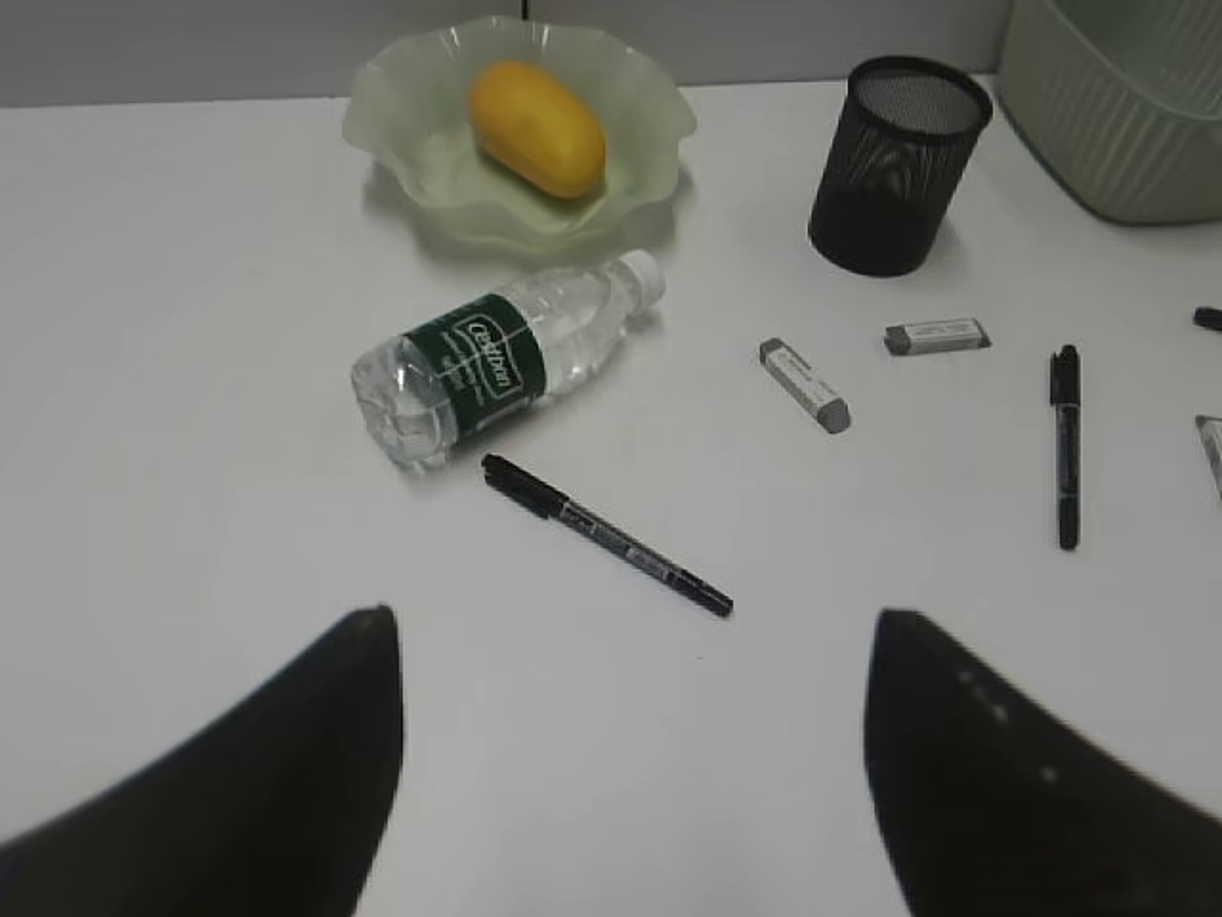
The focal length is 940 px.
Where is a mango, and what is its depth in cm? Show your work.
Position in the image: (531, 125)
Edge pixels: (475, 83), (602, 171)
Size in the image = sqrt((602 - 475)**2 + (171 - 83)**2) = 155 px
Physical size ~ 10.3 cm
Distance from the camera = focal length * physical size / size in the image = 940 * 10.3 / 155 = 62.5 cm
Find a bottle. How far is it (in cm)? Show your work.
Position in the image: (531, 339)
Edge pixels: (367, 423), (663, 275)
Size in the image = sqrt((663 - 367)**2 + (423 - 275)**2) = 331 px
Physical size ~ 17.7 cm
Distance from the camera = focal length * physical size / size in the image = 940 * 17.7 / 331 = 50.3 cm
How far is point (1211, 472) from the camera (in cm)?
50.3
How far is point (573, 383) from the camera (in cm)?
49.8
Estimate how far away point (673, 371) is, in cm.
52.1
